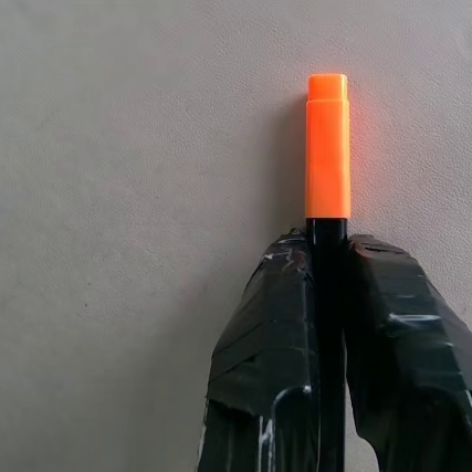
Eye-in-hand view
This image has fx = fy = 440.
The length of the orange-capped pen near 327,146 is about 3 cm.
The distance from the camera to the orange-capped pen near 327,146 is 10 cm.
